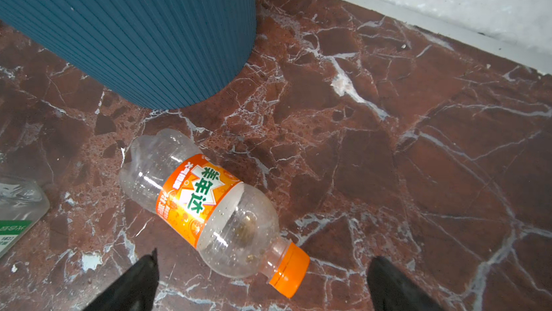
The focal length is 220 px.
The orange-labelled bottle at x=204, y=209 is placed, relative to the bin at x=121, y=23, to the right in this shot.
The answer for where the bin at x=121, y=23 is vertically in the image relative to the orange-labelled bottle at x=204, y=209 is up.
